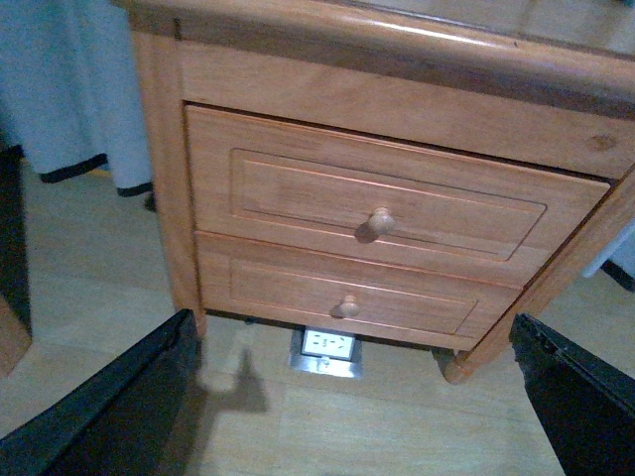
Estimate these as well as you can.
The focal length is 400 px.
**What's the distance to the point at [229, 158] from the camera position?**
352 millimetres

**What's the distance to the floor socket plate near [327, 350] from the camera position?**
624 millimetres

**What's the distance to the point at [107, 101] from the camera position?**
645 millimetres

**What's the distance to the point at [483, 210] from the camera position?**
360 millimetres

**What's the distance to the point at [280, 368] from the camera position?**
605 millimetres

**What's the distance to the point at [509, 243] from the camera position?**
384 millimetres

